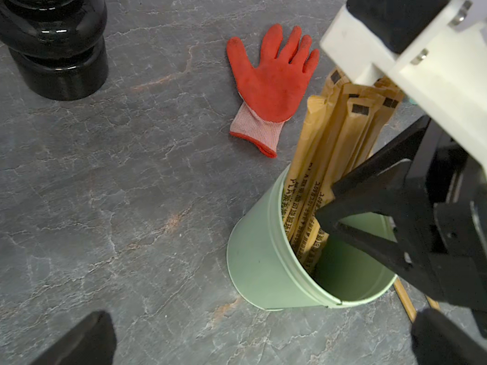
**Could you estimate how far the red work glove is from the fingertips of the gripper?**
15.1 inches

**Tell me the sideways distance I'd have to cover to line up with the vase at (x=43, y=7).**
7.2 inches left

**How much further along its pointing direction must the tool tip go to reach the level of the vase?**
8.9 inches

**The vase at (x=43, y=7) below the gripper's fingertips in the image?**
no

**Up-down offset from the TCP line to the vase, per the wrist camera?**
2.8 inches up

